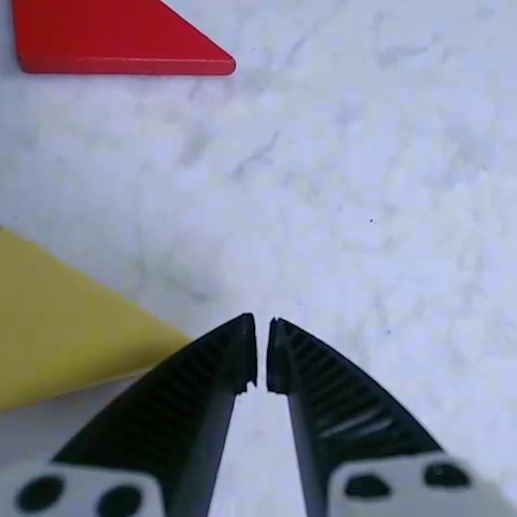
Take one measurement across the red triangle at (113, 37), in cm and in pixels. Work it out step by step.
Real size ≈ 6.0 cm
Edge pixels: (14, 36), (209, 38)
Size in the image = √((209 - 14)² + (38 - 36)²) = 195 px
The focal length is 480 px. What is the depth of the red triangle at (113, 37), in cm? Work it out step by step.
Distance = focal length × real size / size in the image = 480 × 6.0 / 195 = 14.8 cm
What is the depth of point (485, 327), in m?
0.18
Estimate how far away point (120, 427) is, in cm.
9.2
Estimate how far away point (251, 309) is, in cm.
15.7
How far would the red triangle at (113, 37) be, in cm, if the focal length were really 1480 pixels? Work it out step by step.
Distance = focal length × real size / size in the image = 1480 × 6.0 / 195 = 45.5 cm
